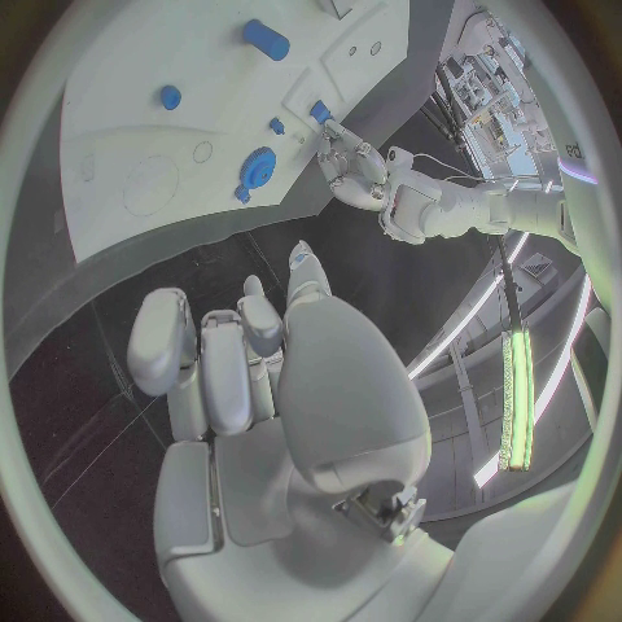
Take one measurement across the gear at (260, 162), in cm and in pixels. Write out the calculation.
True size: about 5.4 cm
Edges: (248, 186), (268, 148)
Size in the image = sqrt((268 - 248)^2 + (186 - 148)^2) = 43 px
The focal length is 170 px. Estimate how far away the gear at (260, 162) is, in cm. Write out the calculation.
Depth = focal length * true size / size in the image = 170 * 5.4 / 43 = 21.3 cm
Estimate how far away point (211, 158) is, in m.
0.16
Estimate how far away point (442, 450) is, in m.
1.70
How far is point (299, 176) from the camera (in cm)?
36.5
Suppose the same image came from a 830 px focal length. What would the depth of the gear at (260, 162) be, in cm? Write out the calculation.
Depth = focal length * true size / size in the image = 830 * 5.4 / 43 = 104.2 cm
